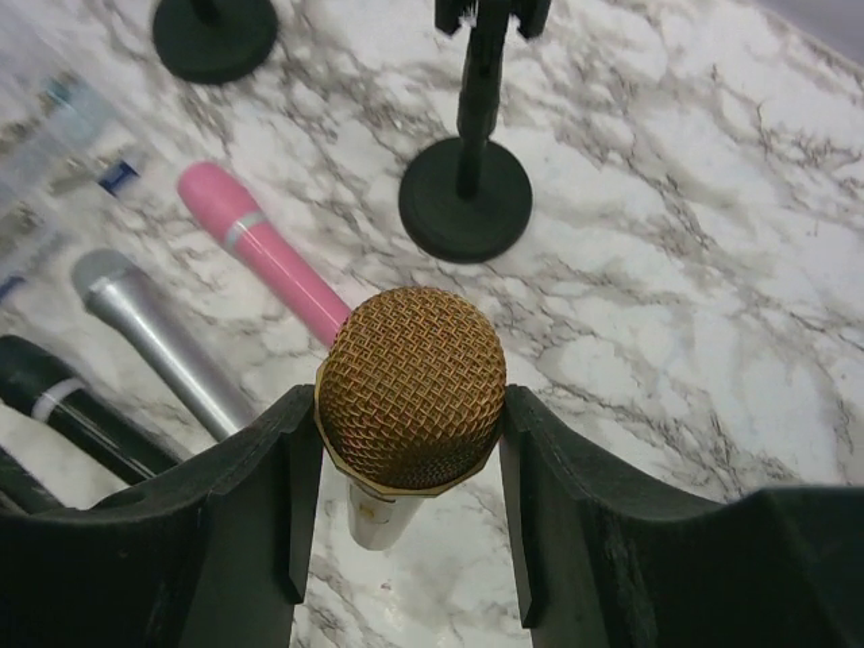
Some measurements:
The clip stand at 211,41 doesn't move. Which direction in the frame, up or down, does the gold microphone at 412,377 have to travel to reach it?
Up.
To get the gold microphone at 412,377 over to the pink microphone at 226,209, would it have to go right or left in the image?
Left.
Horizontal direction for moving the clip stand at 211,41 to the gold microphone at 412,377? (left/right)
Right.
